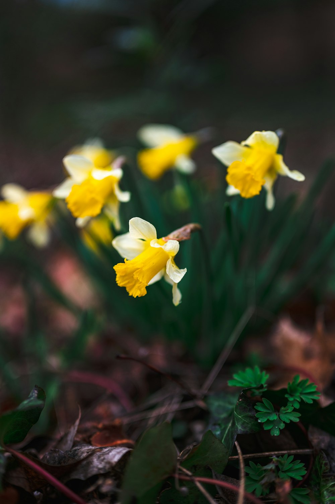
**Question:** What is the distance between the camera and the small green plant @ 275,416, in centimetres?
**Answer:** around 22.6 cm

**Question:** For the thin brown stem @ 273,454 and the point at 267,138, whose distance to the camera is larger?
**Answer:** the point at 267,138

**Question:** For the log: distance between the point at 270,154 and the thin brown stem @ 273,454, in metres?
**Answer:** around 0.180 m

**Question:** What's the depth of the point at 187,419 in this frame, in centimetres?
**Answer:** around 30.0 cm

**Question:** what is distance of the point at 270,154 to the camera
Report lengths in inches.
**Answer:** around 11.0 in

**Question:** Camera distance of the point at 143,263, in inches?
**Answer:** around 10.1 in

